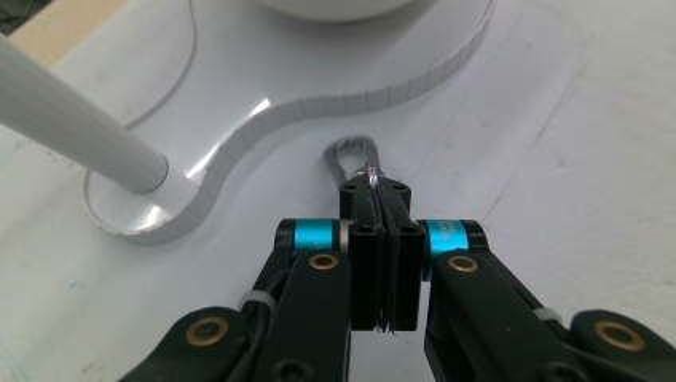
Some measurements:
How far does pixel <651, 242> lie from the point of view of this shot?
about 13.5 cm

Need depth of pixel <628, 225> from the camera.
about 13.8 cm

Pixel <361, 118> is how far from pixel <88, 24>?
about 20.7 cm

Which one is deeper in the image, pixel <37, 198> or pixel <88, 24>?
pixel <88, 24>

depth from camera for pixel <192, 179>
about 14.8 cm

